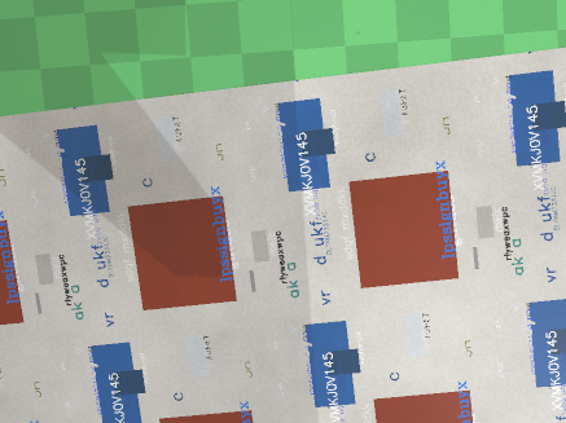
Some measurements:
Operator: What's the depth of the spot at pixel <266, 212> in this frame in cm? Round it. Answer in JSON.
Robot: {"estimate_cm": 20}
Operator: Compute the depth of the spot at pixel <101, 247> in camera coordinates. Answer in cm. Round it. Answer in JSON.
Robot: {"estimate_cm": 21}
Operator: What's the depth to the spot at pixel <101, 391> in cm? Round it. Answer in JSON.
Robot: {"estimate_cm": 22}
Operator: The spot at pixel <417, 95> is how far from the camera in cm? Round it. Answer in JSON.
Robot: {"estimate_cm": 19}
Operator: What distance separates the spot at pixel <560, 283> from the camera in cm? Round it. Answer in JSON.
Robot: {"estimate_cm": 20}
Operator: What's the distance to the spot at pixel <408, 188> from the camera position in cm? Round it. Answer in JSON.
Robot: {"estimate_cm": 20}
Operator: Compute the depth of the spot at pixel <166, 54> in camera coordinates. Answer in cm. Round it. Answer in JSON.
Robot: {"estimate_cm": 20}
